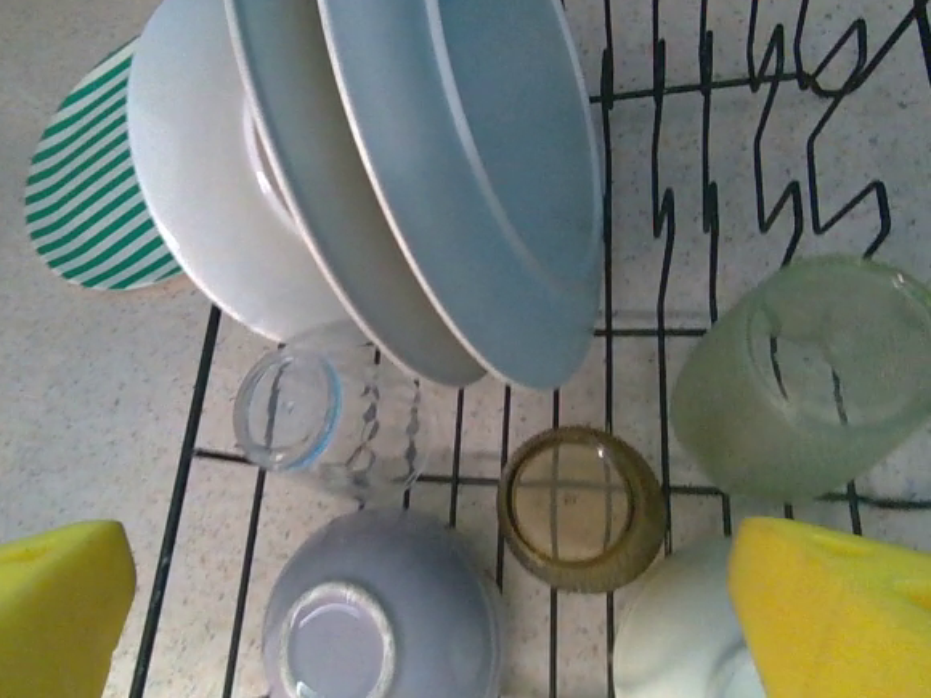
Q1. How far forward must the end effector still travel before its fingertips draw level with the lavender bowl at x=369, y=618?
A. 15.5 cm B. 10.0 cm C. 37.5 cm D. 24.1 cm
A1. B

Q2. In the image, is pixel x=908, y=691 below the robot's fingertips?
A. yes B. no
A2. A

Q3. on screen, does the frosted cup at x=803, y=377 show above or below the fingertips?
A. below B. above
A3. B

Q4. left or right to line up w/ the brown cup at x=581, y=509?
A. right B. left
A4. A

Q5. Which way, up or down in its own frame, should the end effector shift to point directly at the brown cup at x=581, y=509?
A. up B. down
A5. B

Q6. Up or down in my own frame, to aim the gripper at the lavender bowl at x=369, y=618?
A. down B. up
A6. A

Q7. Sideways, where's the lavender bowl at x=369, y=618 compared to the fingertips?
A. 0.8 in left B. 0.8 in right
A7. A

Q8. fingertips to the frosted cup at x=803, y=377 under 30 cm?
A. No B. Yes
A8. B

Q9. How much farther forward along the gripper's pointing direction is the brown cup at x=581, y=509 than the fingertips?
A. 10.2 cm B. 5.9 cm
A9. A

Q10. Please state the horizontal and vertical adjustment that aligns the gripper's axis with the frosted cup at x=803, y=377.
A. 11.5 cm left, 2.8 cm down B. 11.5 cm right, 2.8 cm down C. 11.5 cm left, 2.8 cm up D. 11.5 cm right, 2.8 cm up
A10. B

